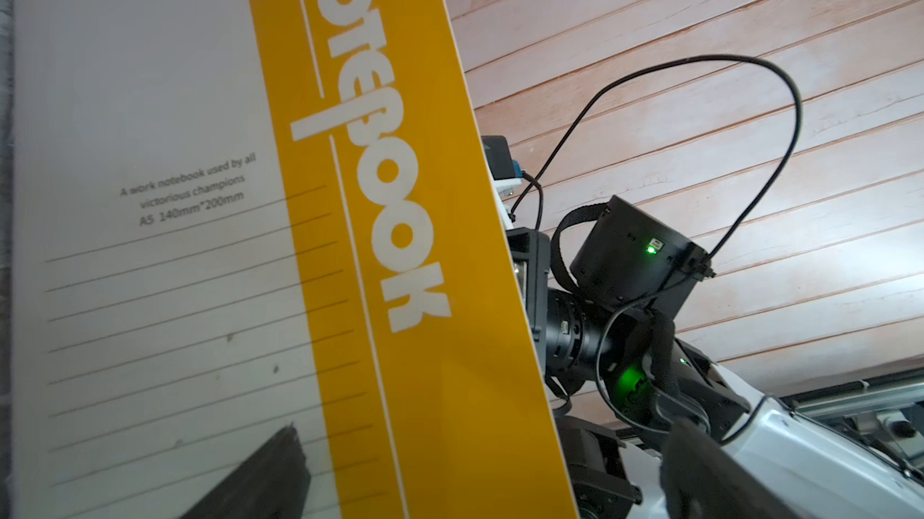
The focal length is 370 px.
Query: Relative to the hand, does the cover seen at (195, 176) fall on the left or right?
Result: Left, judging by the image.
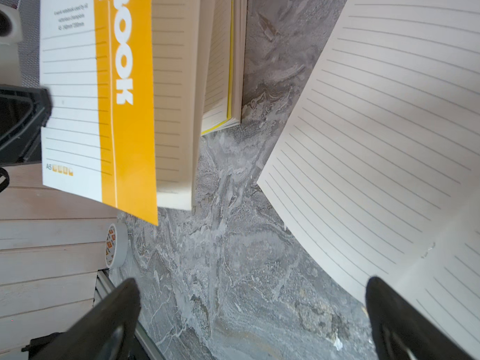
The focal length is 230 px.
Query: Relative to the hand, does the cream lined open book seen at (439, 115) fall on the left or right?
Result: Right, judging by the image.
